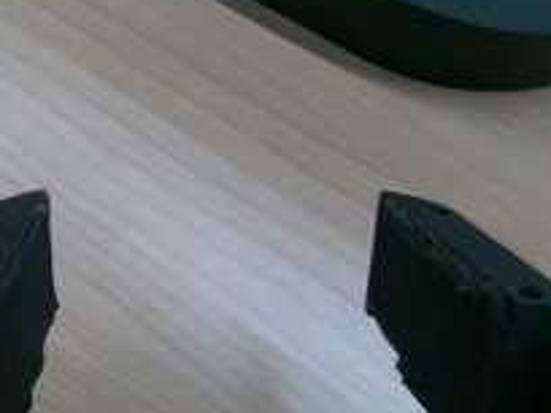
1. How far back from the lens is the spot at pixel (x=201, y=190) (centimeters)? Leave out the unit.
18
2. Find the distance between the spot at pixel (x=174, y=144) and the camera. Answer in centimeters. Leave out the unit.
18
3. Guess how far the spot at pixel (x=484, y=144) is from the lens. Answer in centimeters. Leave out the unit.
20
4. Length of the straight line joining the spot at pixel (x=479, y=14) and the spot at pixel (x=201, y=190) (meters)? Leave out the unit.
0.12
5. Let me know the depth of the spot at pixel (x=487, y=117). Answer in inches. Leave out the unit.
8
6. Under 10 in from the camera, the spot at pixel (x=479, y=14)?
Yes.
